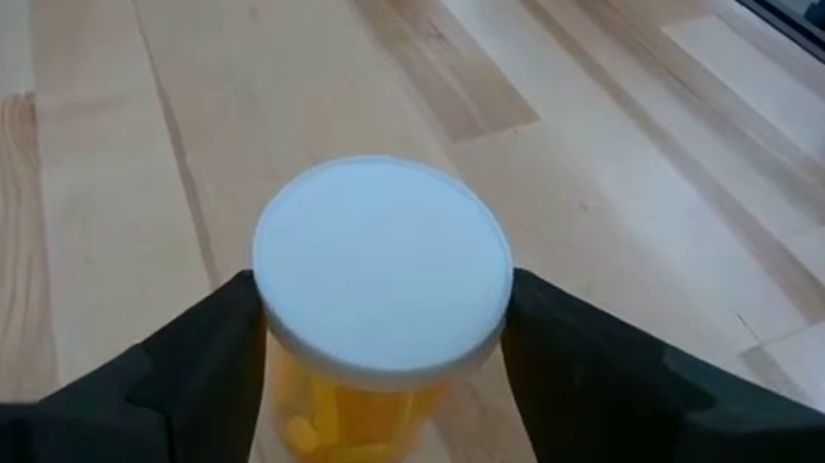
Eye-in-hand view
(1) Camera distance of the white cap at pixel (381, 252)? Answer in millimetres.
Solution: 98 millimetres
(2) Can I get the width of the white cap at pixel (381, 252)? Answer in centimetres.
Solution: 4 centimetres
